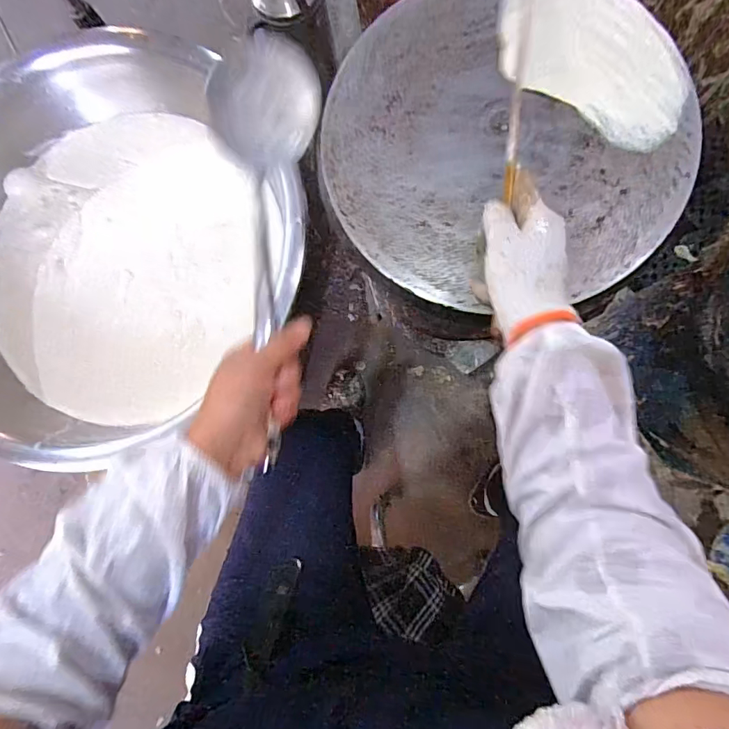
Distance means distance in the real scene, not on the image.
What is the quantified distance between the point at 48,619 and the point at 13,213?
2.807 feet

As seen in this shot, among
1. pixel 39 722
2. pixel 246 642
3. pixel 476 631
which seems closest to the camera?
pixel 39 722

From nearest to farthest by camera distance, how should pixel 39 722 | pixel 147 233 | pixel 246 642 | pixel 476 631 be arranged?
pixel 39 722, pixel 246 642, pixel 476 631, pixel 147 233

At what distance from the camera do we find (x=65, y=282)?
0.801m

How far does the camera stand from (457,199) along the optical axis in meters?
0.482

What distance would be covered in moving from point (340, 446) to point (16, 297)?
0.660 metres

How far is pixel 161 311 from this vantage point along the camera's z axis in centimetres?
74.4

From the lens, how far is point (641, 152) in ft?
1.541

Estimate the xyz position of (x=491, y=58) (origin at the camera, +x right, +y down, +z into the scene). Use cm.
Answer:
(14.0, -33.7, 49.7)

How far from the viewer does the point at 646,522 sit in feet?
0.965

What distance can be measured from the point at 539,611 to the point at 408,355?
88.9 cm

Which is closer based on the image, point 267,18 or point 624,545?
point 624,545

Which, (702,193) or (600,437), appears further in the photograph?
(702,193)

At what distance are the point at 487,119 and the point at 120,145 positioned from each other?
64.2 centimetres

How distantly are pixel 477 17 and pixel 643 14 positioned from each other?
17.4 cm

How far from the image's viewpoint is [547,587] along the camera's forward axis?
309mm

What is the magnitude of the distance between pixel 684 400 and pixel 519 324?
1.149 ft

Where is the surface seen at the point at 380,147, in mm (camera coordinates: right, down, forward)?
(17, -242, 502)

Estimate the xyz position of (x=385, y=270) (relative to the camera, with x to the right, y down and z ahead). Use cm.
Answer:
(2.2, -10.2, 49.0)

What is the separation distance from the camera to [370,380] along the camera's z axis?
1159 mm

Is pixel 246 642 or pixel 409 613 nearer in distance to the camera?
pixel 246 642

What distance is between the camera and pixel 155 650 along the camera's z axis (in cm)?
65.4

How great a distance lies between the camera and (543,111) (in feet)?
1.570
